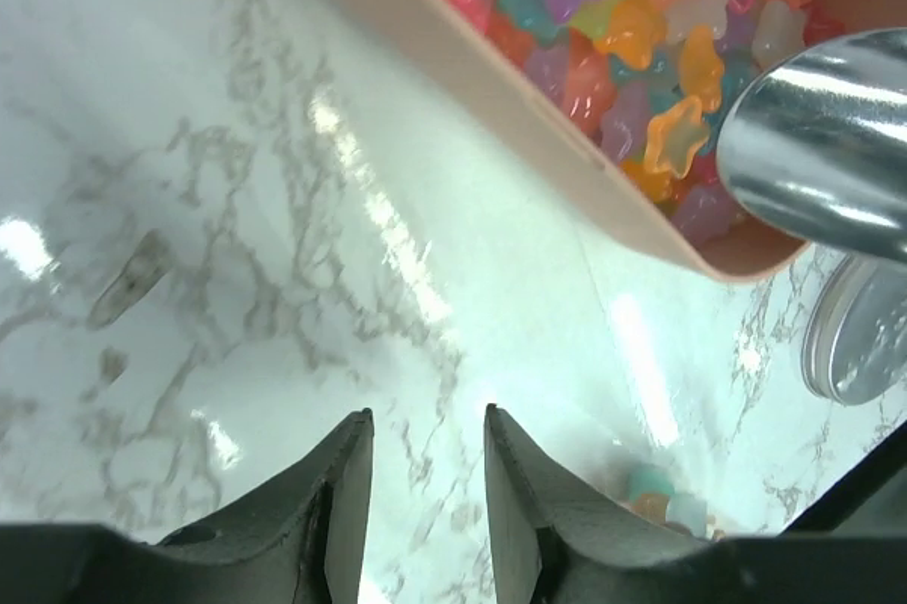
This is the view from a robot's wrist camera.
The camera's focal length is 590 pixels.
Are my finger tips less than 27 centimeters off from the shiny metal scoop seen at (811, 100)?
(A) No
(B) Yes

(B) Yes

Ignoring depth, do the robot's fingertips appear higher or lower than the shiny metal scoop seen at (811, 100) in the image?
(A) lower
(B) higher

(A) lower

